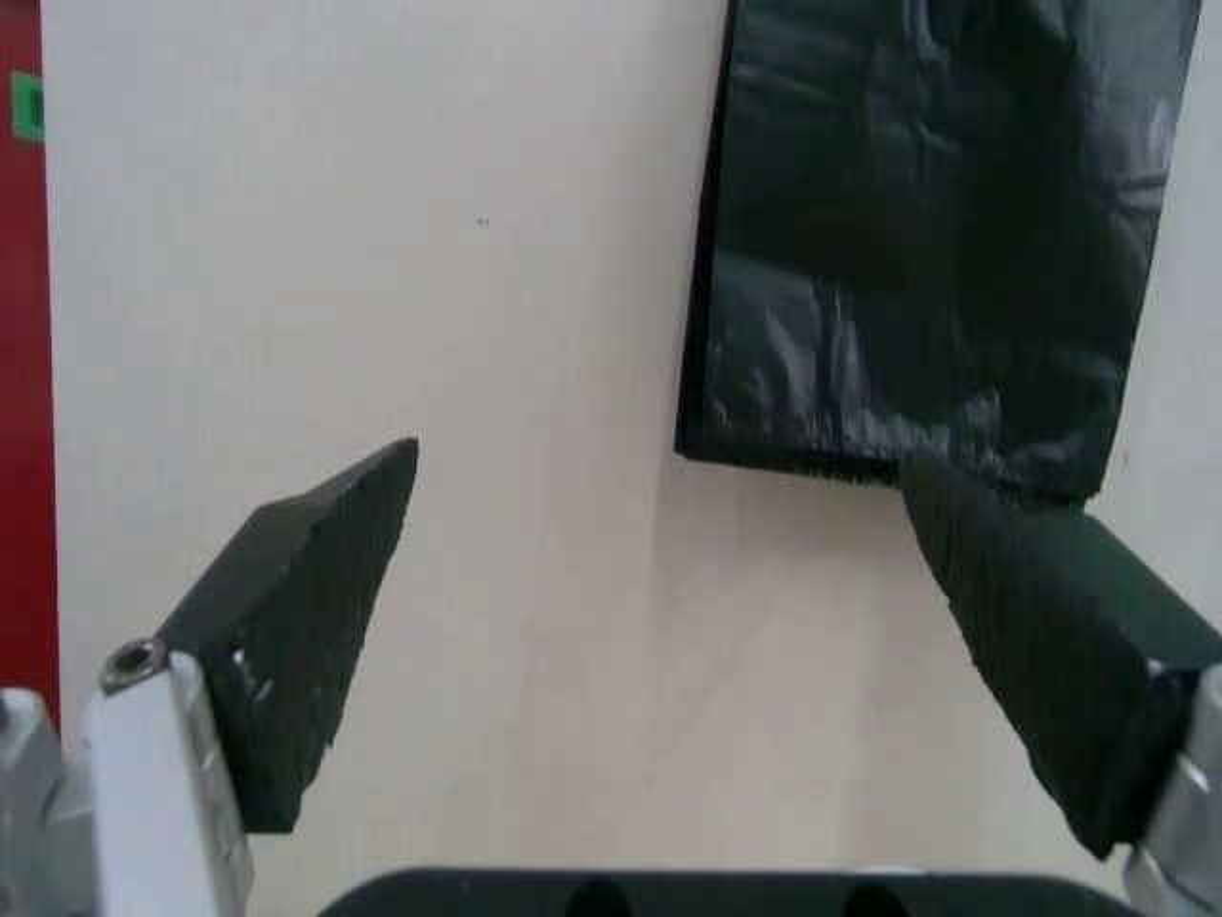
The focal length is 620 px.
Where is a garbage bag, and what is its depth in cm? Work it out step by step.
Location: (936, 176)
Edges: (704, 201), (1151, 254)
Size in pixels = sqrt((1151 - 704)^2 + (254 - 201)^2) = 450 px
True size: about 29.6 cm
Distance from the camera = focal length * true size / size in pixels = 620 * 29.6 / 450 = 40.8 cm
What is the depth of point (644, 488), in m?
0.453
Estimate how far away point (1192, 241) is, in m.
0.444
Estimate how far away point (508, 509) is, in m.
0.449
